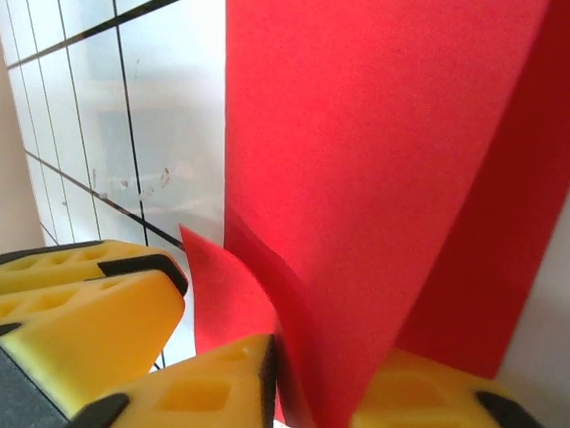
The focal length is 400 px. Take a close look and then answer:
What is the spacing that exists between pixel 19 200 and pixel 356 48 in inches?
23.61

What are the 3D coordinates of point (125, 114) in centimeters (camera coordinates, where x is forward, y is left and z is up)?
(20.0, 8.1, 5.1)

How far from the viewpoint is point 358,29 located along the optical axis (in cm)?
7.2

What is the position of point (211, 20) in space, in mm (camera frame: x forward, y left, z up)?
(123, 23, 61)

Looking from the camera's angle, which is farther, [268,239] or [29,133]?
[29,133]

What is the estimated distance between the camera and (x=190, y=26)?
0.134 meters

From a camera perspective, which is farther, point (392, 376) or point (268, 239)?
point (268, 239)

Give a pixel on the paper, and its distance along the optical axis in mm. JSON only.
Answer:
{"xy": [372, 124], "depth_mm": 72}

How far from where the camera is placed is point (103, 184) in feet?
0.846

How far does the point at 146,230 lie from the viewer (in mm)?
212

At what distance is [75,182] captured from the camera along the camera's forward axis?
32.2 centimetres

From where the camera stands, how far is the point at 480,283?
7.1 cm

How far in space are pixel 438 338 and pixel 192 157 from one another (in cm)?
11.1

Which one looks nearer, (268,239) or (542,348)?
(542,348)

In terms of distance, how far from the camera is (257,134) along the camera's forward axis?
0.344ft

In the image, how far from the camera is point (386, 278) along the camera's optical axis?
7.3cm

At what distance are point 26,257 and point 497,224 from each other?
147 mm

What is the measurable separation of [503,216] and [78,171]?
1.017 feet
